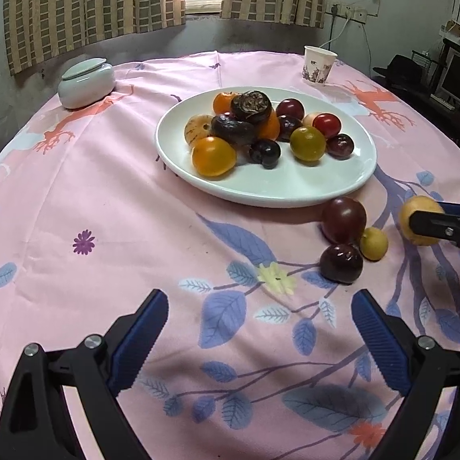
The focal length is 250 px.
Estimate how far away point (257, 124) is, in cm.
23.9
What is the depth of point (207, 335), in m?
0.14
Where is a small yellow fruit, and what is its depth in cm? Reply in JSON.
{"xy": [373, 244], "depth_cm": 18.7}
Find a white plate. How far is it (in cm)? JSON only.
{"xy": [293, 184], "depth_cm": 24.0}
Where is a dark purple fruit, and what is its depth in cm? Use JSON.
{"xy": [340, 262], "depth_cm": 16.6}
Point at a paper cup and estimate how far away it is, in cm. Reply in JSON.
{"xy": [318, 64], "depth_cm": 42.7}
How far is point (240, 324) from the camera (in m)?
0.15
